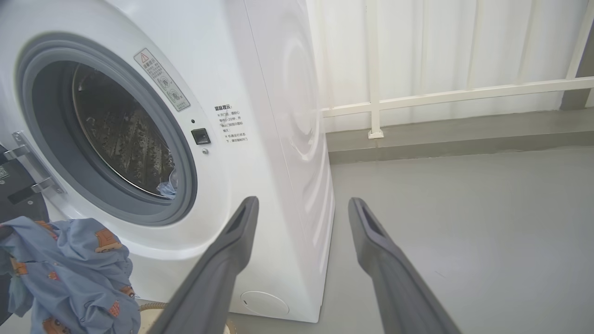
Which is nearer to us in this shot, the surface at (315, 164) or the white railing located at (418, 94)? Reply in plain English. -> Depth-wise, of the surface at (315, 164) and the white railing located at (418, 94), the nearer is the surface at (315, 164).
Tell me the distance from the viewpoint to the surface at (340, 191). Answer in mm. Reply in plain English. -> In this image, the depth of the surface at (340, 191) is roughly 906 mm.
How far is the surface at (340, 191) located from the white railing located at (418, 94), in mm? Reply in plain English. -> Measured in 3D, the distance from the surface at (340, 191) to the white railing located at (418, 94) is 570 mm.
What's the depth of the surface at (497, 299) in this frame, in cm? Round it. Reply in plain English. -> The camera is separated from the surface at (497, 299) by 46 cm.
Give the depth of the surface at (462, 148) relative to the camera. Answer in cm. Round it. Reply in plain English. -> The surface at (462, 148) has a depth from the camera of 93 cm.
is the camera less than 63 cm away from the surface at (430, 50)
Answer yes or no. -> no
